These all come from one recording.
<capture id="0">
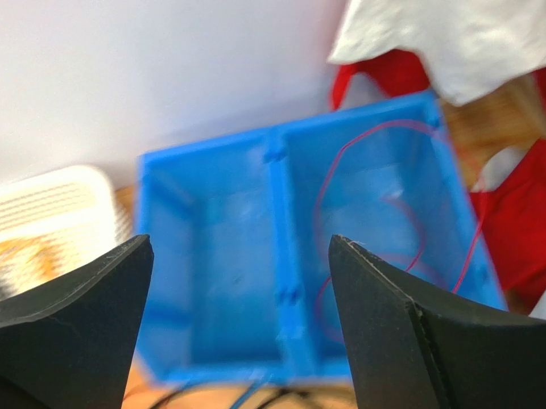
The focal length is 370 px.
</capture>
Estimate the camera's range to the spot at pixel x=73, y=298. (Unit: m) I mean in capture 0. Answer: Around 0.080 metres
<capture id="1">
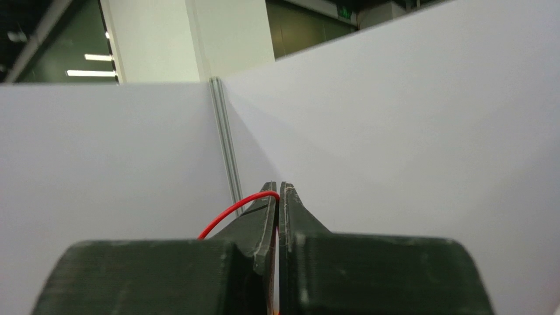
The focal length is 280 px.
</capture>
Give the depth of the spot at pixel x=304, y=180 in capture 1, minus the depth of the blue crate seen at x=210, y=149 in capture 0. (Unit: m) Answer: 0.520 metres
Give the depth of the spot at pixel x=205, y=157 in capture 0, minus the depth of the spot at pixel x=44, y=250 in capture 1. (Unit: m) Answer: -0.285 metres
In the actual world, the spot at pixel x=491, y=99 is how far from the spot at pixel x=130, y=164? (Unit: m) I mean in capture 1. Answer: Around 0.923 metres
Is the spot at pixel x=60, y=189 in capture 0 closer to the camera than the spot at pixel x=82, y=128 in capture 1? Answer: Yes
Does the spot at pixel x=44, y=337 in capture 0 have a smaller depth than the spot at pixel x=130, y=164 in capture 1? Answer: Yes
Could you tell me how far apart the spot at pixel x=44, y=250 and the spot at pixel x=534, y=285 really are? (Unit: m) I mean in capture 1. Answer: Around 1.113 metres
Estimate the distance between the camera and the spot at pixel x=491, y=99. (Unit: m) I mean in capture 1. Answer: Around 0.569 metres
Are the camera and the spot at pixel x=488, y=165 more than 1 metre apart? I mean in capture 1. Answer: No
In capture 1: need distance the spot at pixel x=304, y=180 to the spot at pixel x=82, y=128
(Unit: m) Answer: Around 0.648 metres
